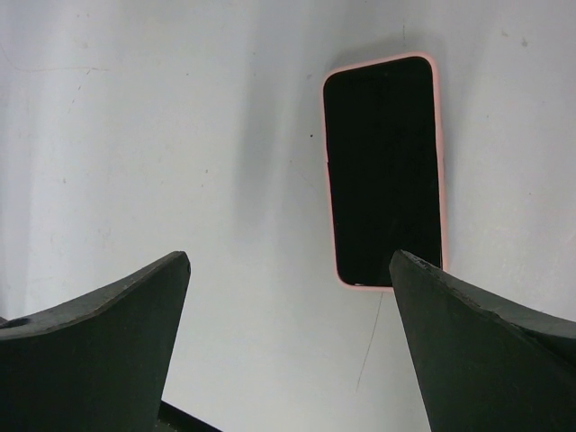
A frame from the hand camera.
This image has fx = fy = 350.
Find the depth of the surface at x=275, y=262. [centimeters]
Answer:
~28.2 centimeters
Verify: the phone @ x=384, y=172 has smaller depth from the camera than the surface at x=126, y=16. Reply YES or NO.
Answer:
YES
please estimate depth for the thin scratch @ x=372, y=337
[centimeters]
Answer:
~25.7 centimeters
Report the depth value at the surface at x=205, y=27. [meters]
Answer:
~0.286 meters
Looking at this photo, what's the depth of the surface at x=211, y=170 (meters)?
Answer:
~0.296 meters
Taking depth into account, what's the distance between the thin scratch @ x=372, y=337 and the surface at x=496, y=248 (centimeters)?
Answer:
~10.5 centimeters
